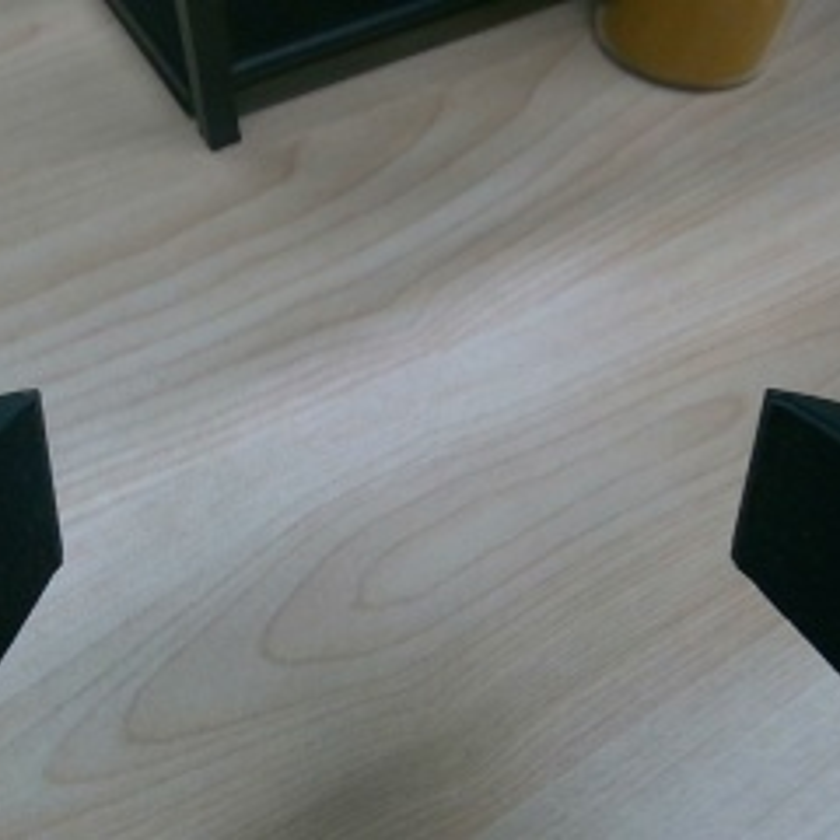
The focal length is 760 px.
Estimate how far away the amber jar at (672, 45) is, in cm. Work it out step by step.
Actual span ≈ 4.3 cm
Opposite edges: (603, 45), (771, 45)
Span in pixels = 771 - 603 = 168 px
Distance from the camera = focal length × actual span / span in pixels = 760 × 4.3 / 168 = 19.5 cm
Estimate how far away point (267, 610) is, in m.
0.126
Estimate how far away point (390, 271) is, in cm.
16.6
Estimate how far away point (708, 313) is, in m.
0.162
